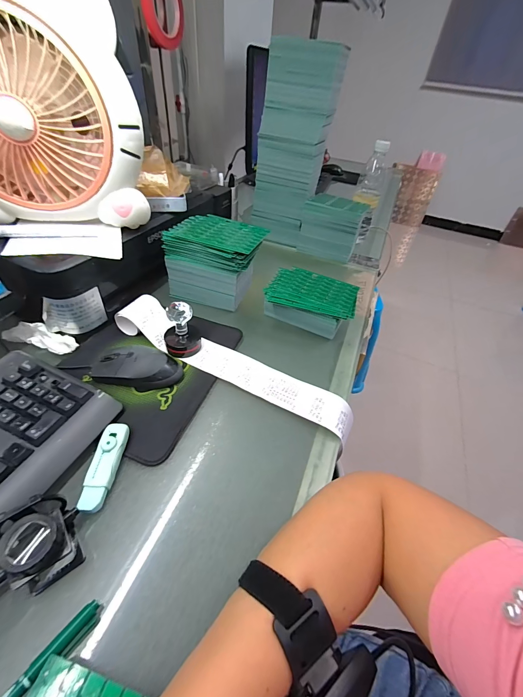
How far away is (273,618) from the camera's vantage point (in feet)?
0.62

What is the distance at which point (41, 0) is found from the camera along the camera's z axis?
0.30 m

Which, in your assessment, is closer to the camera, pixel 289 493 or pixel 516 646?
pixel 516 646

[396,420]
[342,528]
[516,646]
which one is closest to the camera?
[516,646]

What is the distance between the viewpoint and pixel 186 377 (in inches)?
16.00

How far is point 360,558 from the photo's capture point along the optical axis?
0.22 metres

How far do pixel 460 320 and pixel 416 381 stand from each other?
2.704ft

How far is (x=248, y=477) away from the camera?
1.058ft

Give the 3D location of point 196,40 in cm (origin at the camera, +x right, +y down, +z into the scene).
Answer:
(-28.8, -136.6, 130.6)

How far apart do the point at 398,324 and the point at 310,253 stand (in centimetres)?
153.1

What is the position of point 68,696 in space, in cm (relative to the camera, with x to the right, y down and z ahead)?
(-12.2, 22.0, 18.6)

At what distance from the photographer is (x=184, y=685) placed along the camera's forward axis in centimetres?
17.0

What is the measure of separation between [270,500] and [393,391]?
44.23 inches

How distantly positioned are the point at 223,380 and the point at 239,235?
0.794 ft

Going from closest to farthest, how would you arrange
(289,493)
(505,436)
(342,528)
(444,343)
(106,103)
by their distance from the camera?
(342,528), (289,493), (106,103), (505,436), (444,343)

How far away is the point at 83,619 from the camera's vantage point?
220 millimetres

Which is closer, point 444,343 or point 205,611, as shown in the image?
point 205,611

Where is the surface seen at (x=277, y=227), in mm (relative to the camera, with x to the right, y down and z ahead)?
(39, -293, 714)

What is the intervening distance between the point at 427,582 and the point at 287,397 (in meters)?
0.23

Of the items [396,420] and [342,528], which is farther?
[396,420]

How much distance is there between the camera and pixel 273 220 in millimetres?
707

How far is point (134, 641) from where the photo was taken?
0.22 metres

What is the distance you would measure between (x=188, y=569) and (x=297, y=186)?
0.70 m
